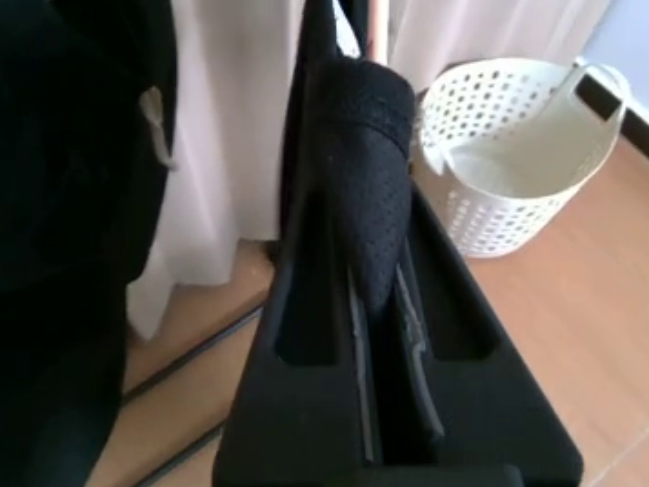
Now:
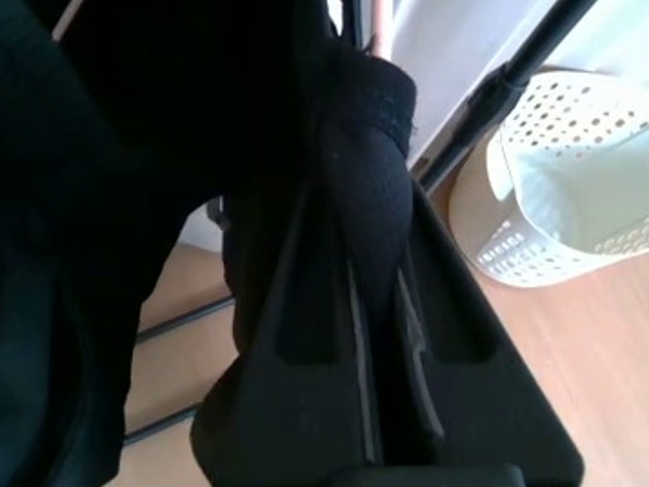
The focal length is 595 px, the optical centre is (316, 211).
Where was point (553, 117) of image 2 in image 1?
[478, 105]
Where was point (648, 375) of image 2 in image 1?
[628, 308]
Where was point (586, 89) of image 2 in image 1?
[495, 74]
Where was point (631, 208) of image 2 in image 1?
[568, 164]
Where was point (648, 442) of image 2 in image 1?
[643, 367]
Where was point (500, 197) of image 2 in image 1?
[442, 173]
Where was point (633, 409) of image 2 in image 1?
[622, 341]
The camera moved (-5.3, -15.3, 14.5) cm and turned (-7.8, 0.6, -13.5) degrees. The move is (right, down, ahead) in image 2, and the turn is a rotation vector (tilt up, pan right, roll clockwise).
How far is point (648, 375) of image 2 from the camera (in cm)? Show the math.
In image 1: (628, 308)
Lens distortion: small
Corrected for the turn = (628, 308) rotated by (7.8, -0.6, 13.5) degrees = (593, 294)
Shift in y = 294 - 375 = -81 px
Pixels from centre = 294 - 211 = 83 px
Depth = (focal length * move down - pixels from centre * move ahead) / shift = (595 * (-15.3) - 83 * 14.5) / (-81) = (-9103.5 - 1203.5) / (-81) = -10307 / (-81) = 127.2 cm
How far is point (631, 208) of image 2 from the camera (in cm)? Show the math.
In image 1: (568, 164)
Lens distortion: small
Corrected for the turn = (568, 164) rotated by (7.8, -0.6, 13.5) degrees = (578, 143)
Shift in y = 143 - 208 = -65 px
Pixels from centre = 143 - 211 = -68 px
Depth = (focal length * move down - pixels from centre * move ahead) / shift = (595 * (-15.3) - (-68) * 14.5) / (-65) = (-9103.5 - (-986)) / (-65) = -8117.5 / (-65) = 124.9 cm
